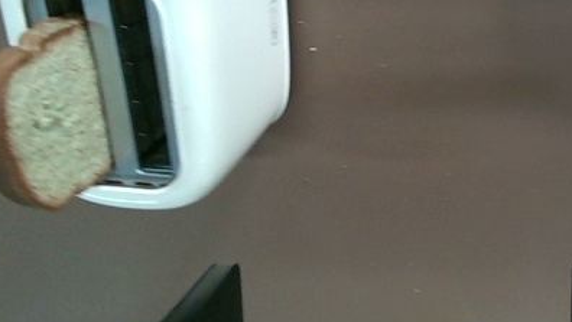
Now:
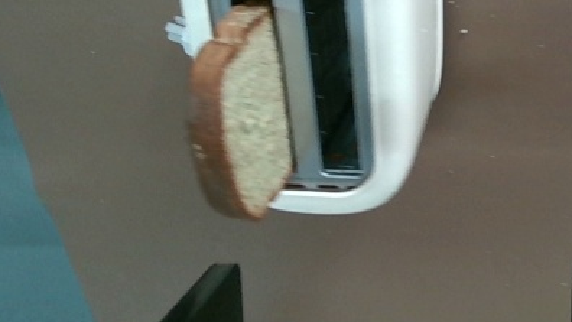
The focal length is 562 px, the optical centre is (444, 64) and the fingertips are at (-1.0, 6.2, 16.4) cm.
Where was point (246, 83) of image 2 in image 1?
[43, 86]
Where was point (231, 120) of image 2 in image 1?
[20, 118]
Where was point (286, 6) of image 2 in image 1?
[98, 20]
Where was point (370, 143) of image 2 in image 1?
[176, 145]
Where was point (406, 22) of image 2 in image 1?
[204, 39]
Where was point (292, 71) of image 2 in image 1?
[107, 78]
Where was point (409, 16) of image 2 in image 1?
[210, 34]
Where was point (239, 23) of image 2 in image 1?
[41, 33]
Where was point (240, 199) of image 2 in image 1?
[29, 189]
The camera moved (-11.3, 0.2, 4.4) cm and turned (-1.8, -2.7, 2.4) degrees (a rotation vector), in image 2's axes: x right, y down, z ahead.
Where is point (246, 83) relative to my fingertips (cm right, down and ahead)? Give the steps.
Same point in image 1: (43, 86)
Lens distortion: small
Without the rotation = (43, 86) rotated by (1.8, 2.7, -2.4) degrees = (83, 84)
Disparity in x = 83 - 246 = -163 px
Pixels from centre = 83 - 444 = -361 px
Depth = (focal length · move right - pixels from centre · move ahead) / disparity = (562 · (-11.3) - (-361) · 4.4) / (-163) = (-6350.6 - (-1588.4)) / (-163) = -4762.2 / (-163) = 29.2 cm
Right of the camera = (x - centre x) · depth / focal length = (246 - 444) · 29.2 / 562 = -10.3 cm
Down from the camera = (y - centre y) · depth / focal length = (83 - 64) · 29.2 / 562 = 1.0 cm
Offset = (right, down, depth) - fingertips = (-10.3, 1.0, 29.2) - (-1.0, 6.2, 16.4) = (-9.3, -5.2, 12.8) cm
Is that point where the fingertips would close? no
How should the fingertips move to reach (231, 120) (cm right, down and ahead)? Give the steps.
Same point in image 1: (20, 118)
Lens distortion: small
Without the rotation = (20, 118) rotated by (1.8, 2.7, -2.4) degrees = (63, 115)
Disparity in x = 63 - 231 = -168 px
Pixels from centre = 63 - 444 = -381 px
Depth = (focal length · move right - pixels from centre · move ahead) / disparity = (562 · (-11.3) - (-381) · 4.4) / (-168) = (-6350.6 - (-1676.4)) / (-168) = -4674.2 / (-168) = 27.8 cm
Right of the camera = (x - centre x) · depth / focal length = (231 - 444) · 27.8 / 562 = -10.5 cm
Down from the camera = (y - centre y) · depth / focal length = (120 - 64) · 27.8 / 562 = 2.8 cm
Offset = (right, down, depth) - fingertips = (-10.5, 2.8, 27.8) - (-1.0, 6.2, 16.4) = (-9.5, -3.4, 11.4) cm
Is that point where the fingertips would close? no
